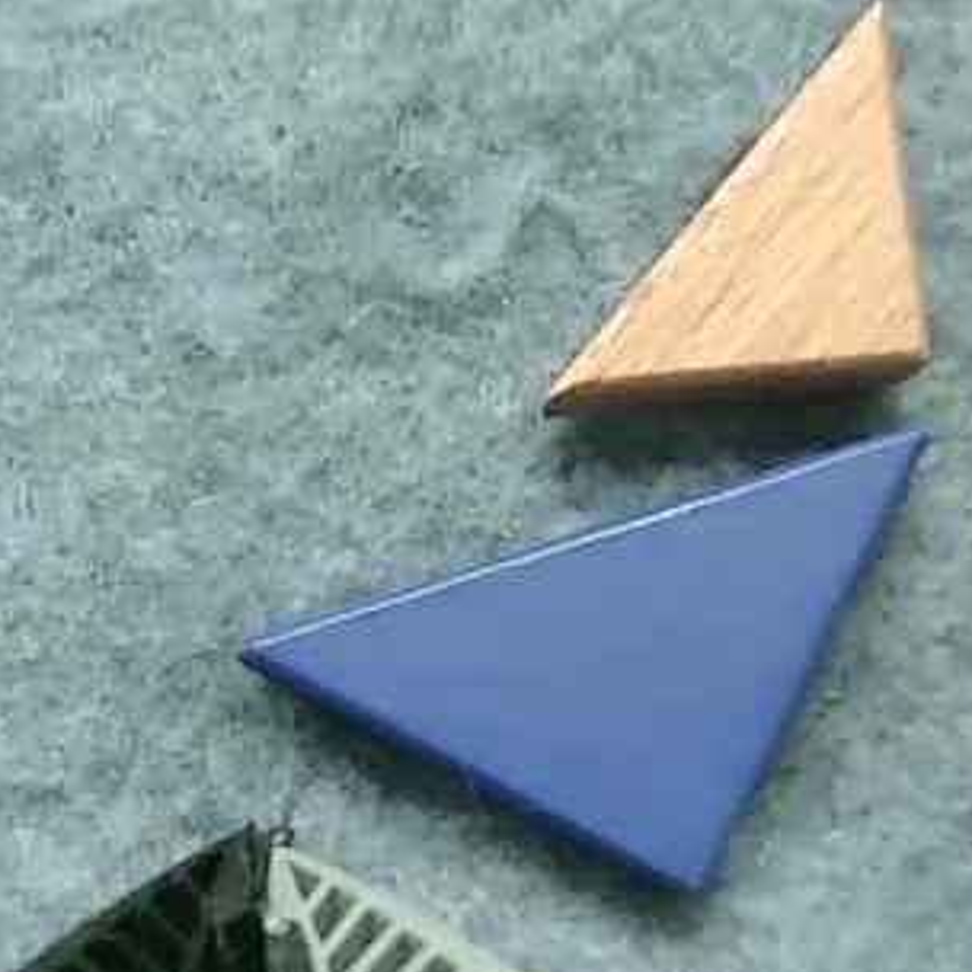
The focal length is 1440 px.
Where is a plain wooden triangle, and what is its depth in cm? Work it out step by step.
Location: (778, 247)
Opposite edges: (707, 202), (910, 373)
Size in the image = sqrt((910 - 707)^2 + (373 - 202)^2) = 265 px
Actual size: about 2.4 cm
Distance = focal length * actual size / size in the image = 1440 * 2.4 / 265 = 13.0 cm
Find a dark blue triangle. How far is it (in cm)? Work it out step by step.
Location: (605, 666)
Opposite edges: (580, 535), (696, 891)
Size in the image = sqrt((696 - 580)^2 + (891 - 535)^2) = 374 px
Actual size: about 3.3 cm
Distance = focal length * actual size / size in the image = 1440 * 3.3 / 374 = 12.7 cm
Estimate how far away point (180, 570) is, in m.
0.143
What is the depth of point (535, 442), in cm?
14.1
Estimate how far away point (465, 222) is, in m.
0.144
